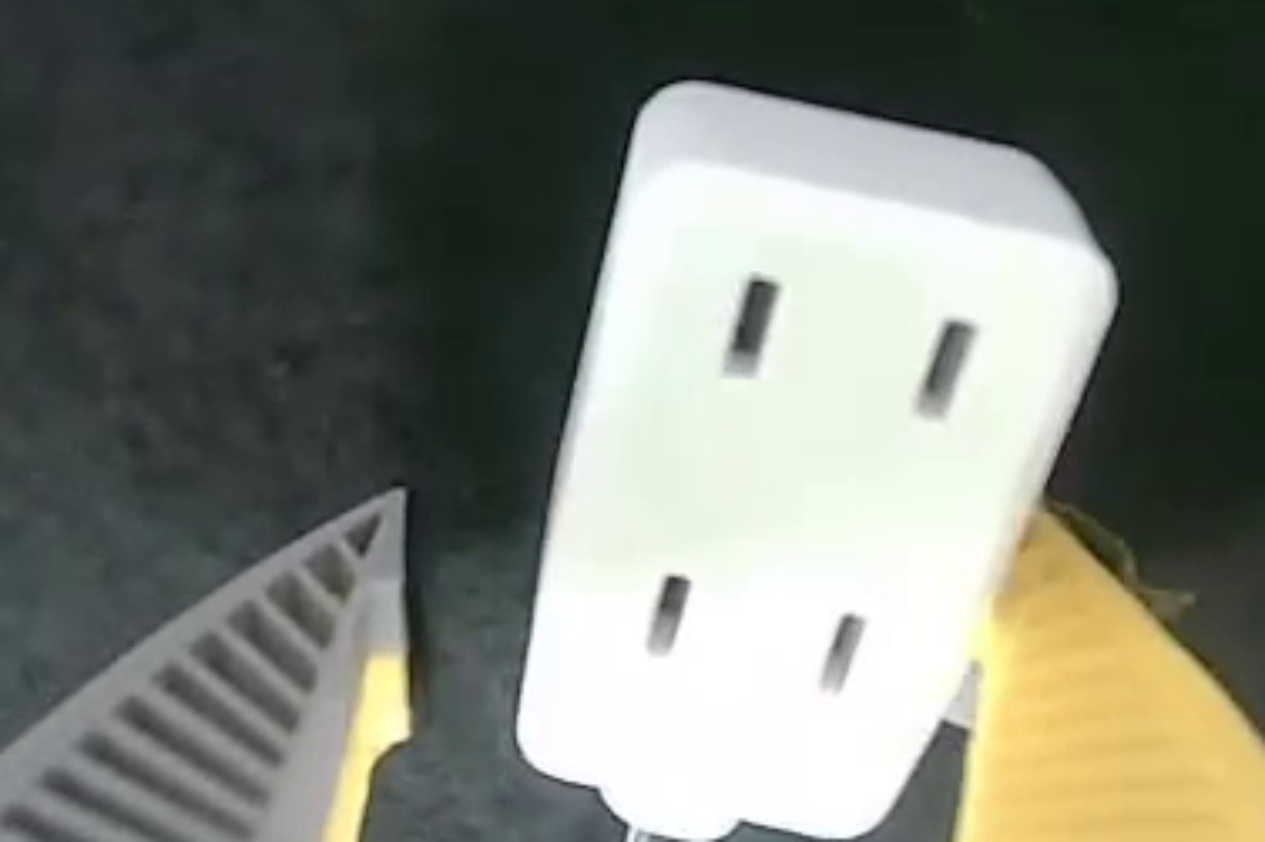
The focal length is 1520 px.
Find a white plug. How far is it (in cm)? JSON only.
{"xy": [850, 310], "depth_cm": 9.7}
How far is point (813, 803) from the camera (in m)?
0.114
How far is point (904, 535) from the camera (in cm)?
10.3
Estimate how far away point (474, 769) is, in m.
0.145
